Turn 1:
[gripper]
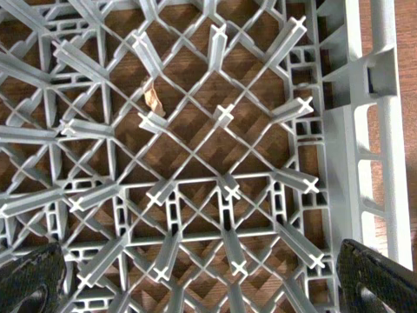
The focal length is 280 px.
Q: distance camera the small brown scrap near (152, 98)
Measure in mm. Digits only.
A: 277
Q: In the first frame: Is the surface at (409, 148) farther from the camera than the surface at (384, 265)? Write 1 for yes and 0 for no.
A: 1
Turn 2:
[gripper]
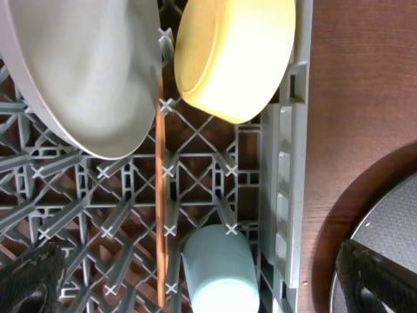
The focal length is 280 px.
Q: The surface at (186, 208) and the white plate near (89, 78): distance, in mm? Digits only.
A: 182
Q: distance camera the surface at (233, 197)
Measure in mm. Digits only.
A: 324
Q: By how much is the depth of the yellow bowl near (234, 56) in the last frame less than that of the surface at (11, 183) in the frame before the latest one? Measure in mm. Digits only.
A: 89
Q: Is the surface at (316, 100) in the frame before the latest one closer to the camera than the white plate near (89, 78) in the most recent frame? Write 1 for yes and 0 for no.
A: 0
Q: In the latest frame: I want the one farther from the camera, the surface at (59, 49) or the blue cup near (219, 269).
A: blue cup near (219, 269)
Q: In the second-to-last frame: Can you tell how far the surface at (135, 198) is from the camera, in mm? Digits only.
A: 274
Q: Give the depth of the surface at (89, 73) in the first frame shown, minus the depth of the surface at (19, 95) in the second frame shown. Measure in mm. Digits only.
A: -53
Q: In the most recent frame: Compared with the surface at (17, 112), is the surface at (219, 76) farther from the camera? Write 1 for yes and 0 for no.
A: 0
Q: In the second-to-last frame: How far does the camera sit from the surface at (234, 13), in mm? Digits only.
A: 273
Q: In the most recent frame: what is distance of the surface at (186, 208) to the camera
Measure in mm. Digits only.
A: 323
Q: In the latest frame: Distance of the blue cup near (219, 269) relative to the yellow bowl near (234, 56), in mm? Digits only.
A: 170
